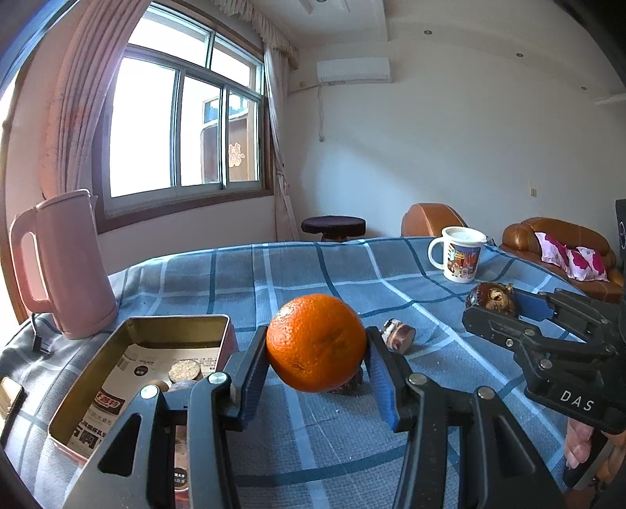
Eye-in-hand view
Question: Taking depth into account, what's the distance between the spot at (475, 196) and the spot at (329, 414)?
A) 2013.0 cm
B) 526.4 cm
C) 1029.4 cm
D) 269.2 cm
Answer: D)

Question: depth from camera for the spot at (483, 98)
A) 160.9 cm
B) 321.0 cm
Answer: A)

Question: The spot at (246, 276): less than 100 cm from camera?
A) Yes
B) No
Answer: A)

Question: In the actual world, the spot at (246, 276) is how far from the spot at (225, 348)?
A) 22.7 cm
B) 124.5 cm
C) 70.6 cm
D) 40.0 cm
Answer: A)

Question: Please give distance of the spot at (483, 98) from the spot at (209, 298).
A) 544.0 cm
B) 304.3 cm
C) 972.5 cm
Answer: B)

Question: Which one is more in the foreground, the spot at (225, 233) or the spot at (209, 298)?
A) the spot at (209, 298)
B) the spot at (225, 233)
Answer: A)

